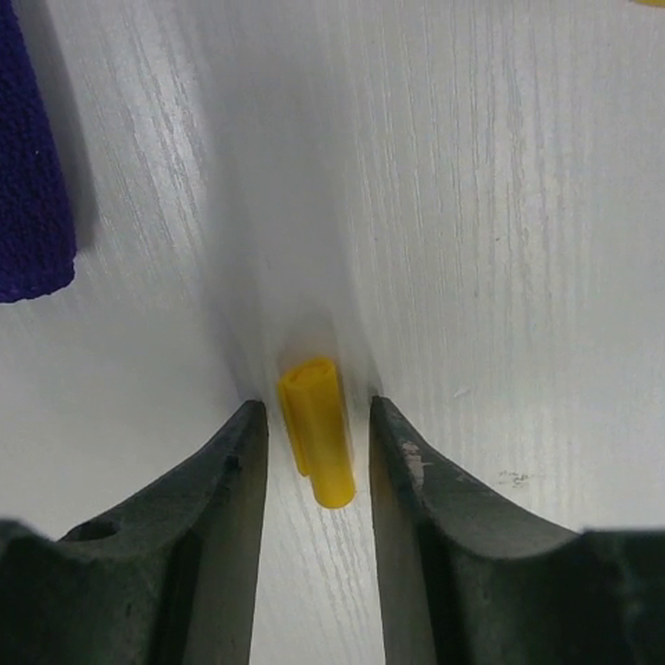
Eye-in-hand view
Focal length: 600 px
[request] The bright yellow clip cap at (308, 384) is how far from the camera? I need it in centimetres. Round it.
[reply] Maybe 14 centimetres.
